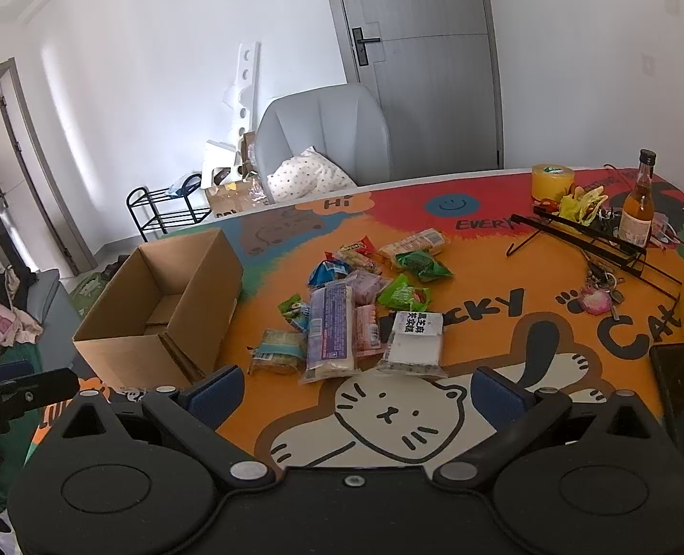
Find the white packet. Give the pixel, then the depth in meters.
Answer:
(414, 345), 0.339 meters

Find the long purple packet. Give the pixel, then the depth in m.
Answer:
(330, 333), 0.364 m

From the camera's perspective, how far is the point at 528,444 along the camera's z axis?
0.060 m

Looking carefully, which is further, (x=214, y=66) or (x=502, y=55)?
(x=214, y=66)

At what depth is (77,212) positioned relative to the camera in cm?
242.0

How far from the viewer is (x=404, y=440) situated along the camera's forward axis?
0.286m

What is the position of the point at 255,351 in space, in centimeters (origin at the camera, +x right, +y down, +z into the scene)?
(-9.8, 8.3, 38.8)

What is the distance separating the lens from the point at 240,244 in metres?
0.647

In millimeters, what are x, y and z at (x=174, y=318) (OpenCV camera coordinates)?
(-168, 41, 329)

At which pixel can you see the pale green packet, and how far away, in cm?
(280,352), 37.3 cm

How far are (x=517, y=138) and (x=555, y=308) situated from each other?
171.0 centimetres

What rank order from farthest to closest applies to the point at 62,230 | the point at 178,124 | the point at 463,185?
the point at 62,230, the point at 178,124, the point at 463,185

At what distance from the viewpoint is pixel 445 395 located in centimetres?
31.2

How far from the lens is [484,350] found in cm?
34.3

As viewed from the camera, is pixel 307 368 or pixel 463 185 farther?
pixel 463 185

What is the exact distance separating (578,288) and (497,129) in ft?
6.343

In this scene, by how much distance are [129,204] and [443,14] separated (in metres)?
2.401

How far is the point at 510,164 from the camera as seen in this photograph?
1.887 m

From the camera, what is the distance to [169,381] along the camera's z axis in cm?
34.8

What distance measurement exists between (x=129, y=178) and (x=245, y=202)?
1.145 m
